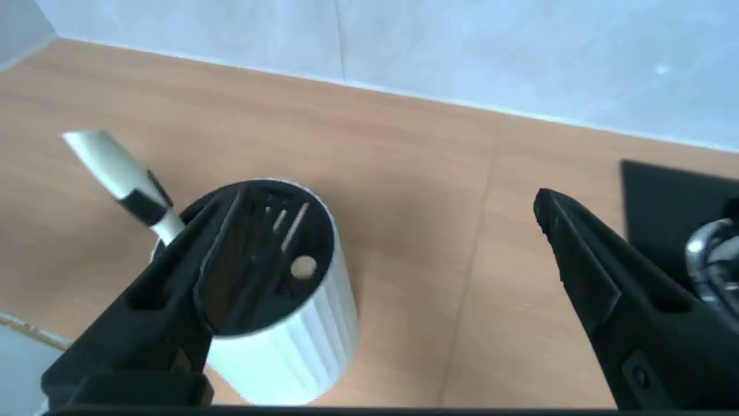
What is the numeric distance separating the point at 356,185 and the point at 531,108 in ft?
1.182

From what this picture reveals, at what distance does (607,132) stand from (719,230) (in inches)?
10.11

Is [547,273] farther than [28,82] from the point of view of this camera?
No

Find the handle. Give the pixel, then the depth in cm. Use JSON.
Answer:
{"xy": [122, 173], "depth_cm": 25.2}

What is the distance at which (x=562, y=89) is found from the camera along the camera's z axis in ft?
2.132

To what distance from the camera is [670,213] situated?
0.559m

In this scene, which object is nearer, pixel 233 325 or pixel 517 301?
pixel 233 325

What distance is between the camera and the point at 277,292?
28.5 cm

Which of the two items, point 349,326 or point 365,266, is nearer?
point 349,326

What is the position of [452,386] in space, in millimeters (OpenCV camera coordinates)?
(97, 205, 425)

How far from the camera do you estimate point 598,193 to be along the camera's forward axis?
0.595 m

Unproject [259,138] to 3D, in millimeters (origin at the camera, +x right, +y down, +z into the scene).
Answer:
(-205, -130, 725)

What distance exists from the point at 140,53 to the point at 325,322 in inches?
37.34

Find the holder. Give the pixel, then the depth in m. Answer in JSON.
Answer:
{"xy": [273, 288], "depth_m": 0.287}

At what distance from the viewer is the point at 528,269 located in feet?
1.686

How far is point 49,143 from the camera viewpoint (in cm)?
75.7

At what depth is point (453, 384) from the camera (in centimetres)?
42.6

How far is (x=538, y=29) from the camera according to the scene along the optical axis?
0.590m

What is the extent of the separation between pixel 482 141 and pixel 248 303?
0.533 m
